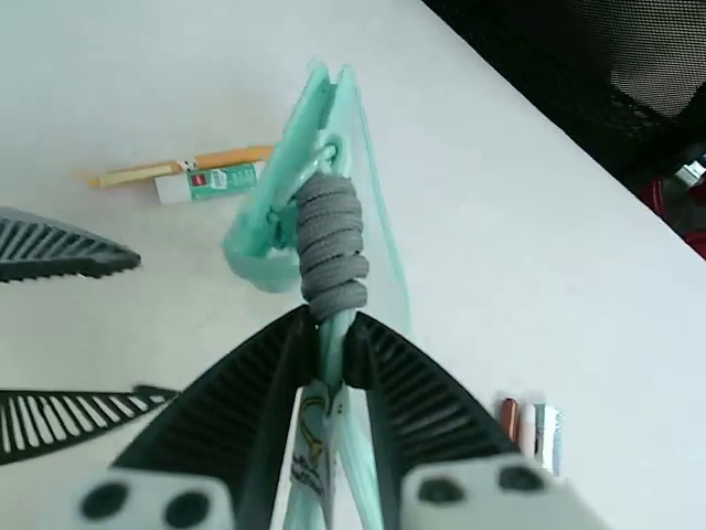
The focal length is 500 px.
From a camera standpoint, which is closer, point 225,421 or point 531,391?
point 225,421

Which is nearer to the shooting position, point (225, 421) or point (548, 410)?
point (225, 421)

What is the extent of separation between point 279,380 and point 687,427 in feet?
1.451

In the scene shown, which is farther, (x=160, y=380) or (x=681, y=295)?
(x=681, y=295)

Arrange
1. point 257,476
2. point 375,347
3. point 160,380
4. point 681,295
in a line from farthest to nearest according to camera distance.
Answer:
point 681,295 → point 160,380 → point 375,347 → point 257,476

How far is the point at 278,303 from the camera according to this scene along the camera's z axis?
0.365 meters

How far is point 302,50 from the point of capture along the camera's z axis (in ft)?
1.474

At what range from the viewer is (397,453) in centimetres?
8.6

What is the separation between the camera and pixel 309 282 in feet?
0.449

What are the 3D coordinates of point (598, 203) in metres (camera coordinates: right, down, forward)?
(0.236, -0.050, 0.471)

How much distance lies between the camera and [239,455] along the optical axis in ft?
0.281

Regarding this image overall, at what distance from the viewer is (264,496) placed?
9.0 cm

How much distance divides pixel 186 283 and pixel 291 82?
0.199m

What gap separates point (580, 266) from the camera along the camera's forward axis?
44.1 cm

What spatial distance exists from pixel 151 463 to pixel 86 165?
341 millimetres

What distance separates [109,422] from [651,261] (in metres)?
0.465

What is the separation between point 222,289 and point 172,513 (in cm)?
29.4

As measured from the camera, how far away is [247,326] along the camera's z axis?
13.94 inches

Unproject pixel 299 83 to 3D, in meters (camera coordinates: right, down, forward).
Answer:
(-0.041, -0.151, 0.437)

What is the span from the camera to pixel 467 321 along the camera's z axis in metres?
0.396

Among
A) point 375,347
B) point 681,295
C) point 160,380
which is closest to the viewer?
point 375,347

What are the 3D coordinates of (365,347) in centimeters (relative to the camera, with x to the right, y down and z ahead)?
(0.5, 2.1, 11.8)

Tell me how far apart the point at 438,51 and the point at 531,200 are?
0.171 metres
